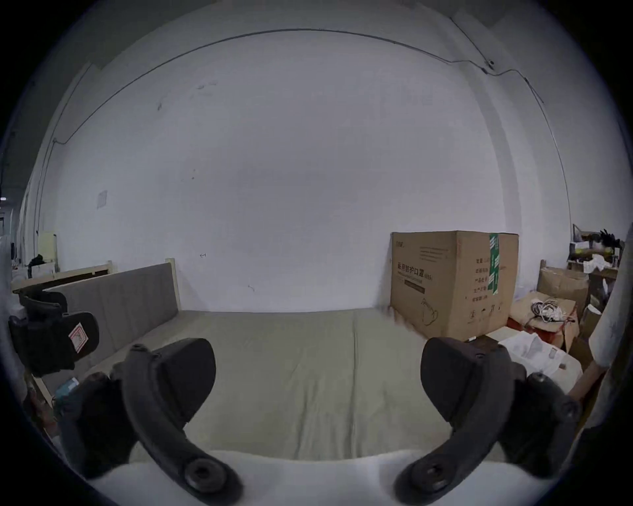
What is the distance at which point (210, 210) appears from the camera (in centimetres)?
108.6

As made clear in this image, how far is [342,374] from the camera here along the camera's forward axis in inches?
21.77

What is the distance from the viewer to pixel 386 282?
47.06 inches

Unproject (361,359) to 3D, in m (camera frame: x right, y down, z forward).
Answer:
(0.173, 0.406, 0.633)

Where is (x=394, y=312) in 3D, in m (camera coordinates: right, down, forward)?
(0.479, 0.366, 1.057)

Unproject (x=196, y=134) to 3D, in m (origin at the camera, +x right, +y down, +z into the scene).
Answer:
(-0.899, -0.890, 1.027)

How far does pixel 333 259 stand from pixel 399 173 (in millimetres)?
734

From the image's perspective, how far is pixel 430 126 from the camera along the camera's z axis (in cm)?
107.1

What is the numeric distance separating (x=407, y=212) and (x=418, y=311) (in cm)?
65.1

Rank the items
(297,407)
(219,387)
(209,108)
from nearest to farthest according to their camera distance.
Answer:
(297,407) → (219,387) → (209,108)

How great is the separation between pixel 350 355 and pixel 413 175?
1180 mm

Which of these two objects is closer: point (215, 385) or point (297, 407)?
point (297, 407)

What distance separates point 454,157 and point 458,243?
1.076 metres

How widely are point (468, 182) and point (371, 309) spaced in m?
1.291

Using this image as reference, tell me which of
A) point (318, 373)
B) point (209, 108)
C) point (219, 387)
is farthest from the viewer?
point (209, 108)

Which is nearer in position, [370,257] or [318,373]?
[318,373]

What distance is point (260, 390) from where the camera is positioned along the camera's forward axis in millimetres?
468

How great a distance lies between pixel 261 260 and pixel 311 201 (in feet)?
1.567

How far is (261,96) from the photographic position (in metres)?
1.032

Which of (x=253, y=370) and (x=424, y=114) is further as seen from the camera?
(x=424, y=114)

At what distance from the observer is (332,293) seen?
1175 mm

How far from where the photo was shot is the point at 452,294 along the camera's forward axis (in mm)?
598

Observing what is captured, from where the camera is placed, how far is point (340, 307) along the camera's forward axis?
3.887 ft
